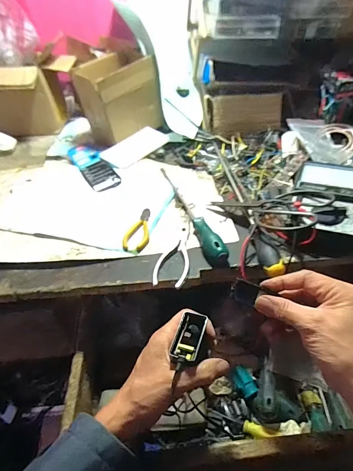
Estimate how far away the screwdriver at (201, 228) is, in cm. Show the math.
Edge pixels: (163, 169), (213, 268)
True size parallel to the image plane ≈ 18.4 cm
Apparent size = √((213 - 163)² + (268 - 169)²) = 111 px
Focal length ≈ 330 px
Depth = focal length × true size / apparent size = 330 × 18.4 / 111 = 54.7 cm
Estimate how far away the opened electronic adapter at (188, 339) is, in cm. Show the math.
Edge pixels: (198, 312), (179, 369)
True size parallel to the image plane ≈ 6.4 cm
Apparent size = √((198 - 179)² + (369 - 312)²) = 60 px
Depth = focal length × true size / apparent size = 330 × 6.4 / 60 = 35.2 cm
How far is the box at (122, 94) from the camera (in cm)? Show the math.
Edge pixels: (105, 54), (135, 133)
True size parallel to the image plane ≈ 18.2 cm
Apparent size = √((135 - 105)² + (133 - 54)²) = 85 px
Depth = focal length × true size / apparent size = 330 × 18.2 / 85 = 70.7 cm
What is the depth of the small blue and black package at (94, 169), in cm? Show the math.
Edge pixels: (75, 146), (111, 189)
True size parallel to the image plane ≈ 11.2 cm
Apparent size = √((111 - 75)² + (189 - 146)²) = 56 px
Depth = focal length × true size / apparent size = 330 × 11.2 / 56 = 66.0 cm
